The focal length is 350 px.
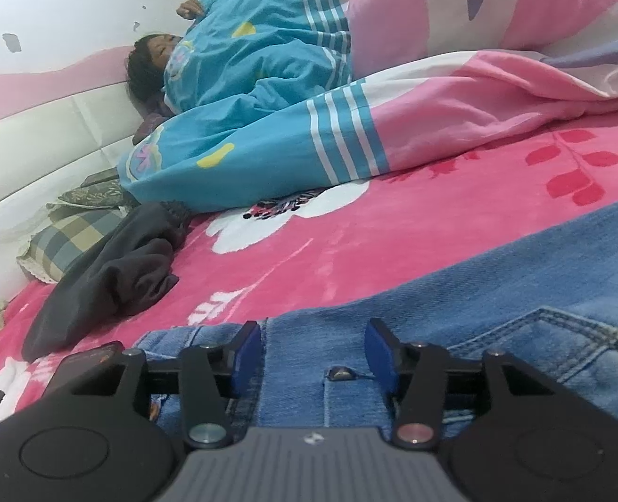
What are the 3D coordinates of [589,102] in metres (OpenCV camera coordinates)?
(0.369, -0.195, 0.323)

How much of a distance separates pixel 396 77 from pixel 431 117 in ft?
0.274

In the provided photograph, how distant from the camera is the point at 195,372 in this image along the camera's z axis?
8.2 centimetres

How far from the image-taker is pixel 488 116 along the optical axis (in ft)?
1.213

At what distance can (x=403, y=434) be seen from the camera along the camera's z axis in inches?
2.49

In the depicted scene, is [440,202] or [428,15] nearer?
[440,202]

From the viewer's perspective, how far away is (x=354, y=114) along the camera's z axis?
411mm

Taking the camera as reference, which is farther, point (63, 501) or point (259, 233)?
point (259, 233)

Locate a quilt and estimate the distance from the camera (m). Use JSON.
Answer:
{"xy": [451, 82], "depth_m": 0.380}

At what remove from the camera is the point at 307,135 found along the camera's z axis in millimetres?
425

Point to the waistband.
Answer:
(357, 402)

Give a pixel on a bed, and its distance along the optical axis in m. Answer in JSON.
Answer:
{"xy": [404, 237], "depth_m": 0.264}

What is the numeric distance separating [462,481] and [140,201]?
0.614 meters

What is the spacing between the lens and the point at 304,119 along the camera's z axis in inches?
17.31

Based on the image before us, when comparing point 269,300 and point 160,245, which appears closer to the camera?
point 269,300

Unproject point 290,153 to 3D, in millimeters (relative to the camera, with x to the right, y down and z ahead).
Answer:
(-23, -123, 436)

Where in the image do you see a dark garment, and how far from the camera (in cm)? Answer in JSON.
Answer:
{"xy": [121, 280], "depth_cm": 29.6}

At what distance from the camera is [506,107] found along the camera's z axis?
365mm

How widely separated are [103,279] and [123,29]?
4.219 ft

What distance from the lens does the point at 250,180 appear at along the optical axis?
46.7 cm

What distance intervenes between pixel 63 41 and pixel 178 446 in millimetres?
1281
